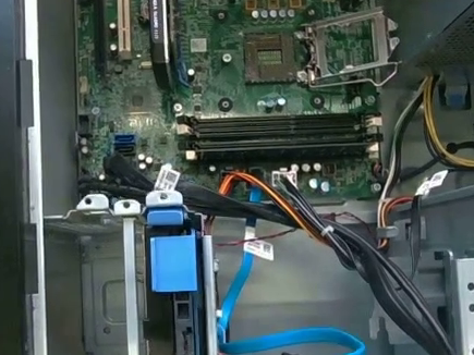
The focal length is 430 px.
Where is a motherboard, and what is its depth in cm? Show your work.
Position in the image: (265, 77)
Opposite edges: (77, 86), (379, 86)
Size in pixels = 379 - 77 = 302 px
Real size ≈ 24.5 cm
Distance from the camera = focal length × real size / size in pixels = 430 × 24.5 / 302 = 34.9 cm
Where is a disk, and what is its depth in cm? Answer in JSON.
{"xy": [177, 328], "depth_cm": 20.8}
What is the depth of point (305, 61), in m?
0.352
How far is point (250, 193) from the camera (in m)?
0.313
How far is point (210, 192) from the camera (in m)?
0.277
